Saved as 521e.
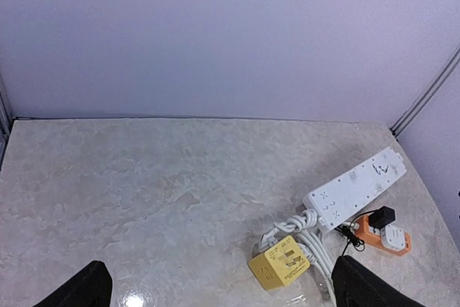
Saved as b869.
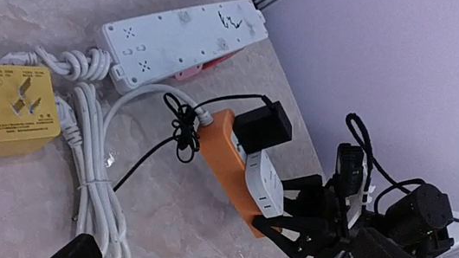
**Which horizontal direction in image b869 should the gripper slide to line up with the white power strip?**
left

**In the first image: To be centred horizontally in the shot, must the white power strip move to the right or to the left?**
left

